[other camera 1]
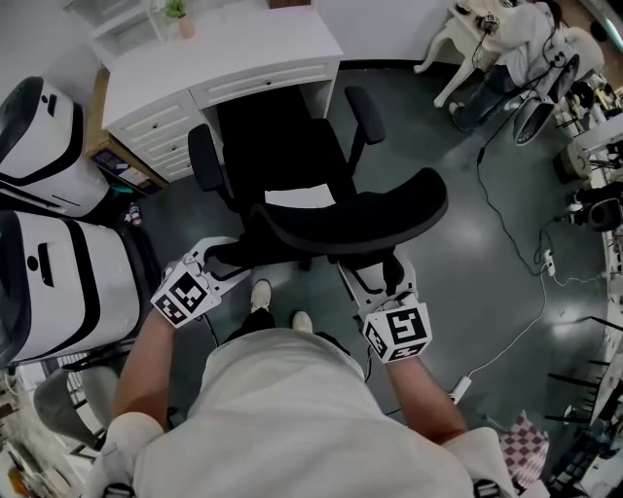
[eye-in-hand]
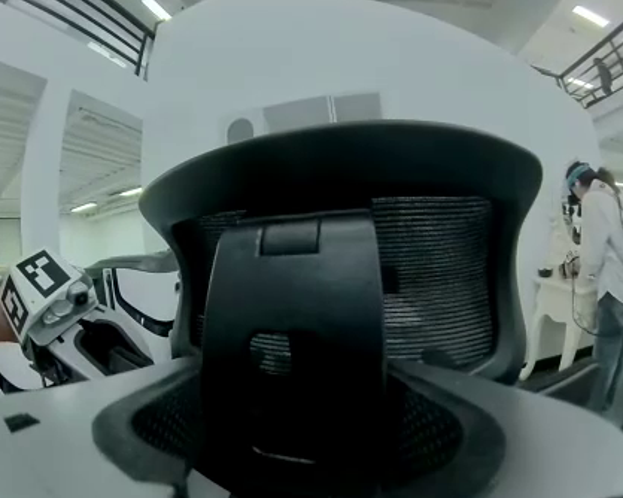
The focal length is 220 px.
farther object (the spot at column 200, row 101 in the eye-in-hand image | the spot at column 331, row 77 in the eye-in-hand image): the spot at column 200, row 101 in the eye-in-hand image
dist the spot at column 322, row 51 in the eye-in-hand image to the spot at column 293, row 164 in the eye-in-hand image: 65.5 in
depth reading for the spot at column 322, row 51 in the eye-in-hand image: 47.2 in
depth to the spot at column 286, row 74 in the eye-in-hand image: 49.6 in
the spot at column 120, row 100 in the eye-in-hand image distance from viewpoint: 54.3 in
